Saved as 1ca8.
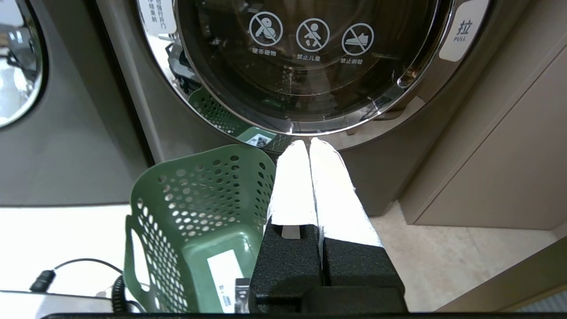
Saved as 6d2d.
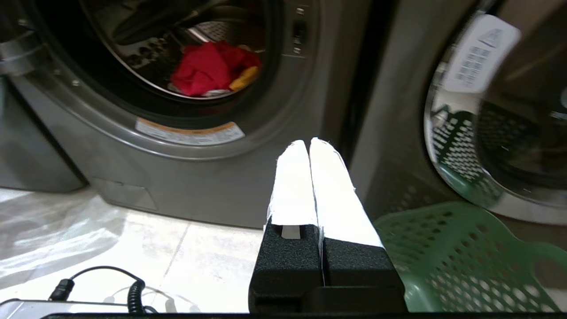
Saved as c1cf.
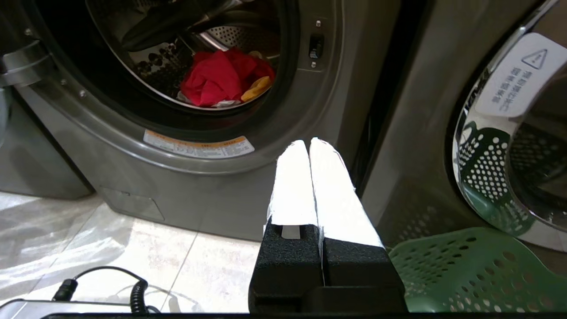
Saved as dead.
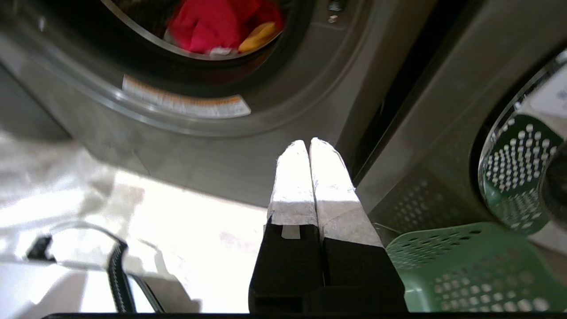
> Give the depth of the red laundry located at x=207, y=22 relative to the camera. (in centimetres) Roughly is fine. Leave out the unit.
50
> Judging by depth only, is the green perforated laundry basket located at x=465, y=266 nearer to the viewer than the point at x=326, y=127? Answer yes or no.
No.
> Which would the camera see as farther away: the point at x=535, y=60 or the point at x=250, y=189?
point at x=250, y=189
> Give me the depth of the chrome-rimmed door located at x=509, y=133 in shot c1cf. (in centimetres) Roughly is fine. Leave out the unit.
36
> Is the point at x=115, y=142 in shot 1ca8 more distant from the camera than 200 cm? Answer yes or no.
No.
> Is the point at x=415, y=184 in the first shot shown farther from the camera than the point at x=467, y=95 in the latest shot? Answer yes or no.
Yes.
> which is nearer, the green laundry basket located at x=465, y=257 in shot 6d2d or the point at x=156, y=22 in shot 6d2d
green laundry basket located at x=465, y=257 in shot 6d2d
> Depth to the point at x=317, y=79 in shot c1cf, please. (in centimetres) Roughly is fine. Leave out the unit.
43
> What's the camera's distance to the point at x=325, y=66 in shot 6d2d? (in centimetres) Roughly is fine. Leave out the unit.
43
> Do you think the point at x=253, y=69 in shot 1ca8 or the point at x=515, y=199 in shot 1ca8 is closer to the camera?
point at x=253, y=69 in shot 1ca8
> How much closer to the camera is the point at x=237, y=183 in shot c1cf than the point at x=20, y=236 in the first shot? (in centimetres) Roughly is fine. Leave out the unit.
14
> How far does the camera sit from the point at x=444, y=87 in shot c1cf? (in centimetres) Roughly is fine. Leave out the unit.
35
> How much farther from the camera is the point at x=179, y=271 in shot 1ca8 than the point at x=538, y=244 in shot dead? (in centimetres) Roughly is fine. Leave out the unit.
20
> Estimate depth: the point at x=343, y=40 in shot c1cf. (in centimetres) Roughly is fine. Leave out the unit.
36
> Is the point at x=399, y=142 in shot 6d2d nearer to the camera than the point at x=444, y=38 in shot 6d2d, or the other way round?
point at x=444, y=38 in shot 6d2d
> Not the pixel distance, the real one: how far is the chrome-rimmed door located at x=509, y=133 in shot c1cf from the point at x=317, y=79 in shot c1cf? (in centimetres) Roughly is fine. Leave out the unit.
26
